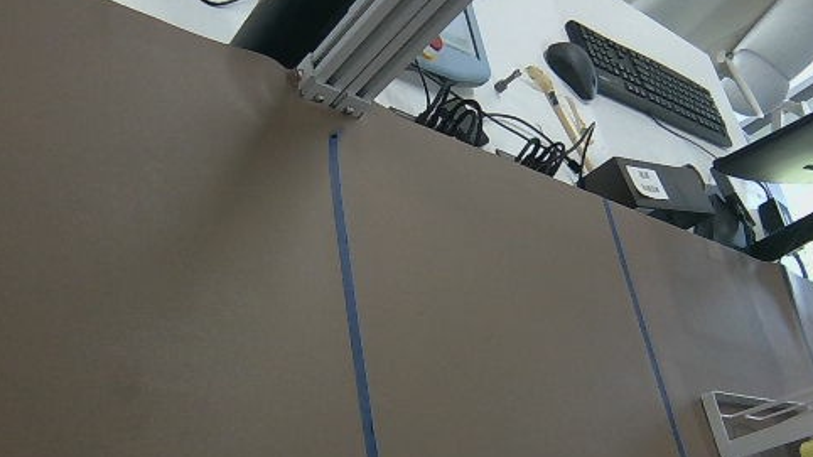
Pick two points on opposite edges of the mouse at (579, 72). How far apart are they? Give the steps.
True span ≈ 10.2 cm
Opposite edges: (551, 43), (596, 89)
Apparent span = √((596 - 551)² + (89 - 43)²) = 64 px
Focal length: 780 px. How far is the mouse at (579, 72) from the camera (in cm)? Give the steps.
Distance from the camera = focal length · true span / apparent span = 780 · 10.2 / 64 = 124.3 cm
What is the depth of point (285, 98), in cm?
66.0
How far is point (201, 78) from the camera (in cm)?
61.2
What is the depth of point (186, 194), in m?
0.554
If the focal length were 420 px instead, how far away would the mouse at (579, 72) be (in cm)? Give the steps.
Distance from the camera = focal length · true span / apparent span = 420 · 10.2 / 64 = 66.9 cm
